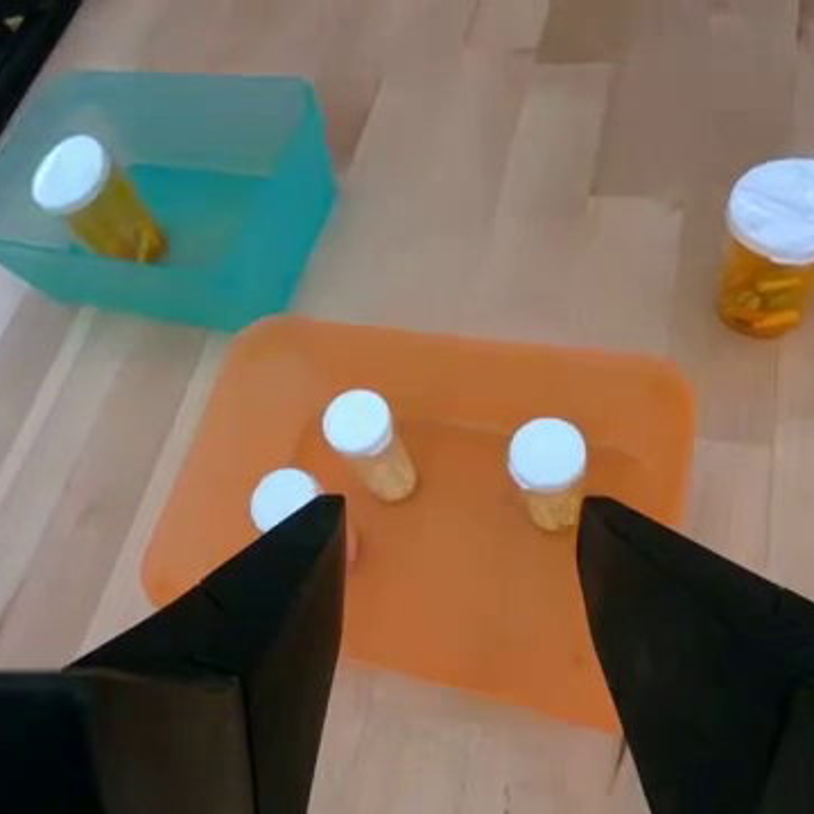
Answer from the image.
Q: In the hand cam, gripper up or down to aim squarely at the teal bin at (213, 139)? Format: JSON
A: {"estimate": "up"}
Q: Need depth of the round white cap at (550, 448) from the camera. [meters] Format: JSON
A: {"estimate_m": 0.259}
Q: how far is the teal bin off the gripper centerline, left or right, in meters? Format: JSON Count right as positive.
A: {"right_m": -0.119}
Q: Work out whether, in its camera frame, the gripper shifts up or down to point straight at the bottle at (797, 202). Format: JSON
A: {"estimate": "up"}
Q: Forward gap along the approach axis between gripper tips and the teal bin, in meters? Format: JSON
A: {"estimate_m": 0.370}
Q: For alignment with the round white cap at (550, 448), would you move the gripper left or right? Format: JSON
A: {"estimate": "right"}
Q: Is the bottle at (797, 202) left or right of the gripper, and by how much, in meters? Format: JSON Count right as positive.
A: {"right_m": 0.144}
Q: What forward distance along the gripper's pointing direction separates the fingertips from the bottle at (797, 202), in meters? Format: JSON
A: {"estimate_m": 0.193}
